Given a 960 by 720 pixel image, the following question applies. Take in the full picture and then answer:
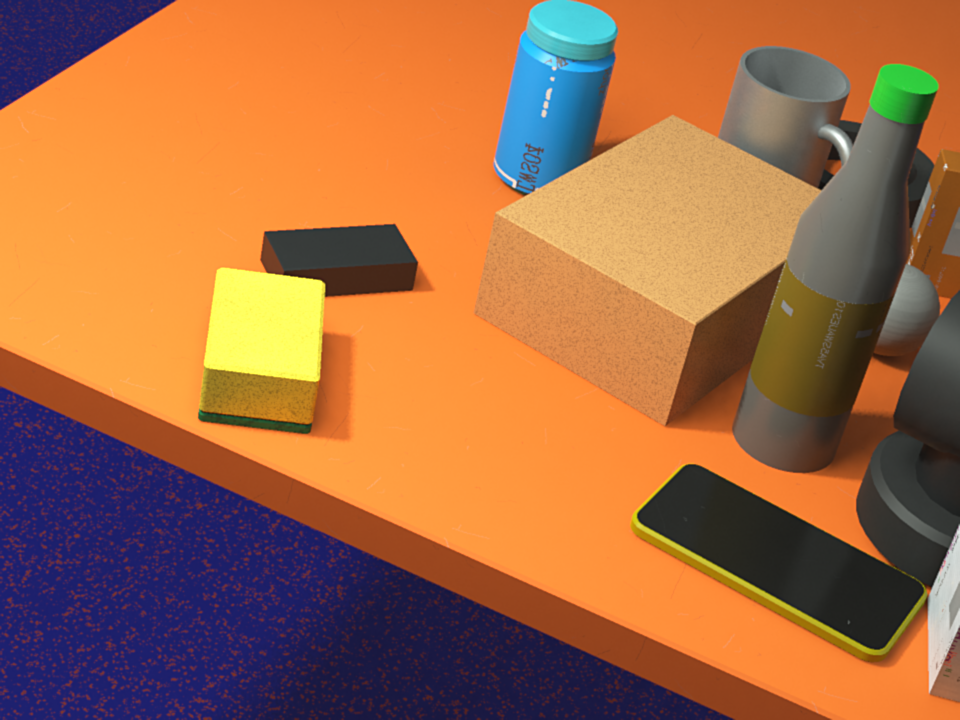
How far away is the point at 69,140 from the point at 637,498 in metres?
0.440

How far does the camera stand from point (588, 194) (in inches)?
44.83

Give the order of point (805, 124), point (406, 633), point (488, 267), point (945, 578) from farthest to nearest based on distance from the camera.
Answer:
point (406, 633), point (805, 124), point (488, 267), point (945, 578)

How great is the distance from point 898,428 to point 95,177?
0.506 metres

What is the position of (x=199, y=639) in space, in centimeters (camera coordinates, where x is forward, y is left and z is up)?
(204.1, 29.3, -29.2)

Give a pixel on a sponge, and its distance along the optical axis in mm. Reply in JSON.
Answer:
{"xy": [263, 351], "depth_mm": 1016}

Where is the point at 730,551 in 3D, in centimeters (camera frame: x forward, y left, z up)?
(100.1, -12.8, -9.8)

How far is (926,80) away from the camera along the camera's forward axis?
970 mm

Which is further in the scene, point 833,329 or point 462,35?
point 462,35

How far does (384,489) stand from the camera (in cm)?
100.3

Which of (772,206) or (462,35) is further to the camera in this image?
(462,35)

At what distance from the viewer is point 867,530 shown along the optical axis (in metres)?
1.037

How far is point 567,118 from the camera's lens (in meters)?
1.224

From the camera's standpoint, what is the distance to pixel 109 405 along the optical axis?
1031 mm

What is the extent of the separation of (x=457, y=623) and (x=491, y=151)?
93.0 centimetres

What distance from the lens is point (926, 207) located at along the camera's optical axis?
1233 millimetres

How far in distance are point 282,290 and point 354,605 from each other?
1.104 meters

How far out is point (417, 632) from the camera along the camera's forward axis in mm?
2107
